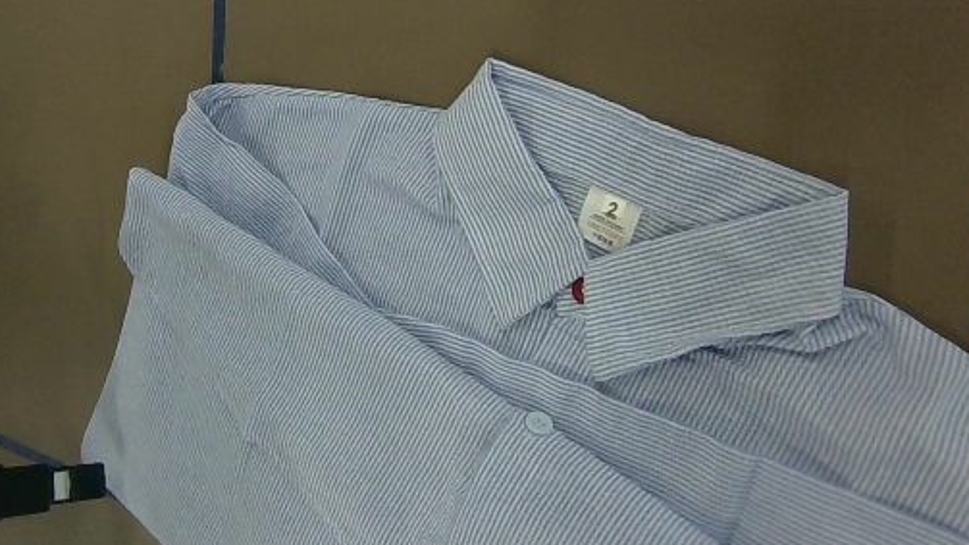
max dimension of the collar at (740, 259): 171 millimetres
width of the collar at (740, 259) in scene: 104 millimetres
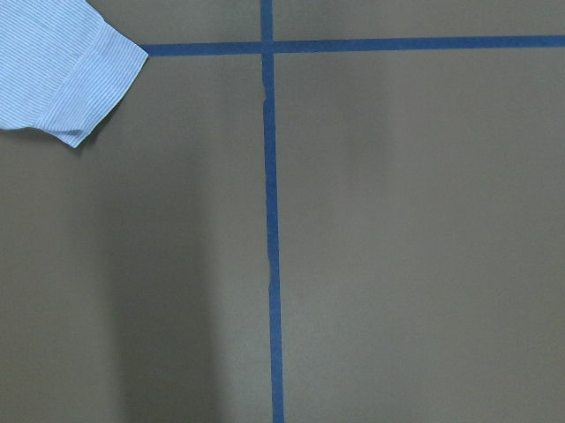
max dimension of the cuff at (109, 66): 101 millimetres
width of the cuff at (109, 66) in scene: 44 millimetres
